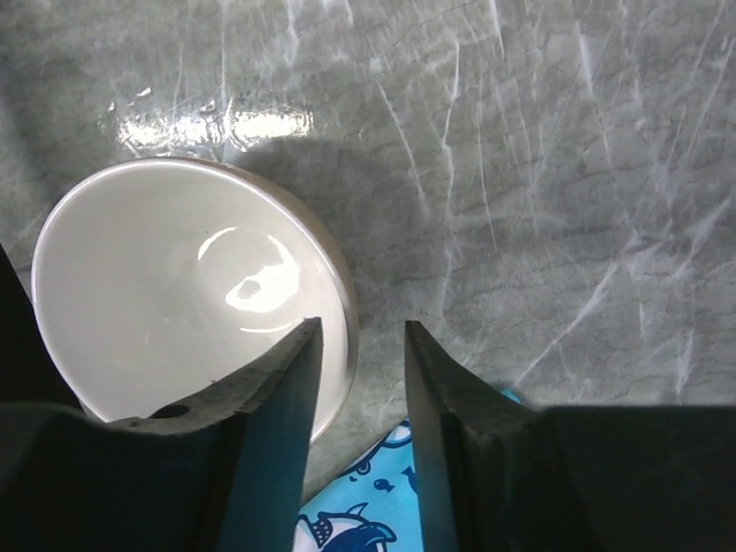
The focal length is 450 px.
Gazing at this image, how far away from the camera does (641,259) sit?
7.35 inches

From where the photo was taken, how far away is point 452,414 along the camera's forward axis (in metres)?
0.072

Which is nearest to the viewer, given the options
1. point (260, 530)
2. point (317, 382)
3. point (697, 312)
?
point (260, 530)

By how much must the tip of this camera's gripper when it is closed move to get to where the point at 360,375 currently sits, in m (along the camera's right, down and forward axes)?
(-0.003, 0.032, 0.076)

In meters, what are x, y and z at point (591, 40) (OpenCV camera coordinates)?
(0.078, -0.084, 0.162)

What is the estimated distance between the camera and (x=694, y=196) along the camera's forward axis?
175 mm

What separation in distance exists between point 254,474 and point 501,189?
0.148 metres

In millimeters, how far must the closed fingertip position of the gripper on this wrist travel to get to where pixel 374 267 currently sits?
59

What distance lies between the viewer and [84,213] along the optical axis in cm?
14.9

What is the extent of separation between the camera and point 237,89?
0.186 metres

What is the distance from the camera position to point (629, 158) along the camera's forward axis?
174 mm

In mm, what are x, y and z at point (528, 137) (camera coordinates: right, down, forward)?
(59, -53, 177)

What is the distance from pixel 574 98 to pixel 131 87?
18.1 cm

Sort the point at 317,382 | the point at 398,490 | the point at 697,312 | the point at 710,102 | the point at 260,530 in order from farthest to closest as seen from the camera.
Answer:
1. the point at 398,490
2. the point at 697,312
3. the point at 710,102
4. the point at 317,382
5. the point at 260,530

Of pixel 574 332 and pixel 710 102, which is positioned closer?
pixel 710 102

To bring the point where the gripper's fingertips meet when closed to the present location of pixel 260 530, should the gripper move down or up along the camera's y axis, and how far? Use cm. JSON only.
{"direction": "down", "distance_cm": 2.7}

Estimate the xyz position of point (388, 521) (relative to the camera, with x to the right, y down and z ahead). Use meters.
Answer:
(0.006, 0.133, 0.242)

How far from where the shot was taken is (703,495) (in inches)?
1.19

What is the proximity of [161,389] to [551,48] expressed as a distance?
20.2 centimetres

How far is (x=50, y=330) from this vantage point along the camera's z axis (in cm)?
16.1

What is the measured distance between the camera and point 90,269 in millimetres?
166

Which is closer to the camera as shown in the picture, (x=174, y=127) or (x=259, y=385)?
(x=259, y=385)

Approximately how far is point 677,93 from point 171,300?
0.218m

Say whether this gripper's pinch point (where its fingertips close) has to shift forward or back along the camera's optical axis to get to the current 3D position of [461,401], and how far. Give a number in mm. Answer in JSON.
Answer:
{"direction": "back", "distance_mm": 69}

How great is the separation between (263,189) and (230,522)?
9.6cm

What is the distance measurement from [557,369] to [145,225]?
187 mm

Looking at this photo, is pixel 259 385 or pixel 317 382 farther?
pixel 317 382
